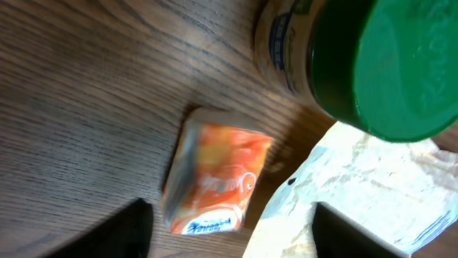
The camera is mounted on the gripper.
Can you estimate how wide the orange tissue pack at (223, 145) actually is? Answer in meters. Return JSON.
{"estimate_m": 0.050}
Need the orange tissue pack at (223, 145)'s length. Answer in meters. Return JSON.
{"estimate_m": 0.075}
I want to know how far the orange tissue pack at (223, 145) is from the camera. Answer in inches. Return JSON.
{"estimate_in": 4.7}
